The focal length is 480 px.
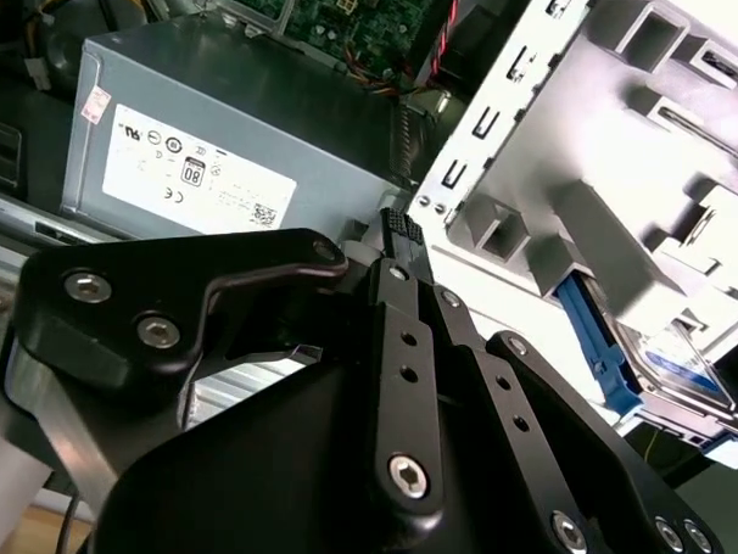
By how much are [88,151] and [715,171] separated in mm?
397

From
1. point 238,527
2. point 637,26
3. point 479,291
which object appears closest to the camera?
point 238,527

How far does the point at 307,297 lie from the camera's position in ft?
0.358

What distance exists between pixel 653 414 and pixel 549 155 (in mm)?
185

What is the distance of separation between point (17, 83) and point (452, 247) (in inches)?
13.10

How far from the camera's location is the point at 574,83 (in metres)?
0.319

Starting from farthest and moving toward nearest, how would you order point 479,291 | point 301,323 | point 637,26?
point 479,291, point 637,26, point 301,323

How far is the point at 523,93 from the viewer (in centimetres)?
16.6

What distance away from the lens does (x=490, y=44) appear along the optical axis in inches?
6.76

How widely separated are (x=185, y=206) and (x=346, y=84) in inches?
5.40

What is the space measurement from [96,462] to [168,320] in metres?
0.021

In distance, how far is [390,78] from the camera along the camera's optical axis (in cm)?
30.9

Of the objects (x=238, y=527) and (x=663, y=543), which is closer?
(x=238, y=527)

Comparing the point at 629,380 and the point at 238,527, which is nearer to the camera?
the point at 238,527

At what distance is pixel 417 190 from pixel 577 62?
0.659 feet

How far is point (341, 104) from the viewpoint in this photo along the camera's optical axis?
0.258m

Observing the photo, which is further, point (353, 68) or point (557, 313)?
point (557, 313)

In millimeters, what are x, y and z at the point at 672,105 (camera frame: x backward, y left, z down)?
(-299, -191, -108)

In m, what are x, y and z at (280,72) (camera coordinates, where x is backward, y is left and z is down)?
(-0.254, 0.047, -0.109)

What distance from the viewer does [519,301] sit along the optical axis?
42.6 centimetres

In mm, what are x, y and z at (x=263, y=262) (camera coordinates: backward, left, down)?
(-99, 22, -3)

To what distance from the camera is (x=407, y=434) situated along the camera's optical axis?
0.071m

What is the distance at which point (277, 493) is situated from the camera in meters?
0.062
